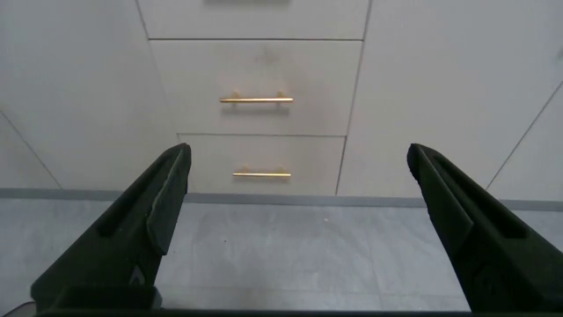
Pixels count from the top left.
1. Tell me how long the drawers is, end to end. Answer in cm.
40.1
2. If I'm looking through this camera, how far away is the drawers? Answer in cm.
61.5
